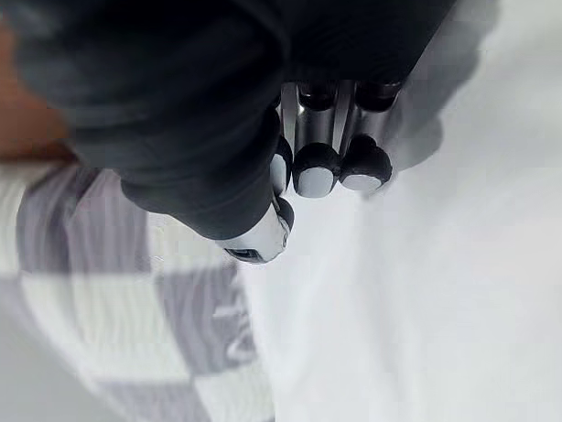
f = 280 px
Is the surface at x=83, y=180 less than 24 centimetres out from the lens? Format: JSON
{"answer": false}

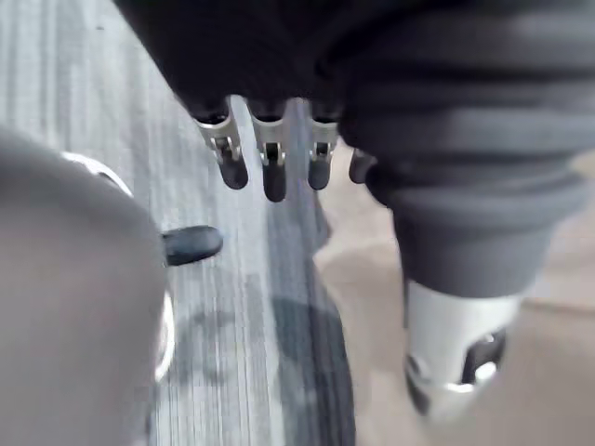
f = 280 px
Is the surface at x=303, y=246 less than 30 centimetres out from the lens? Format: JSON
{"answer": false}

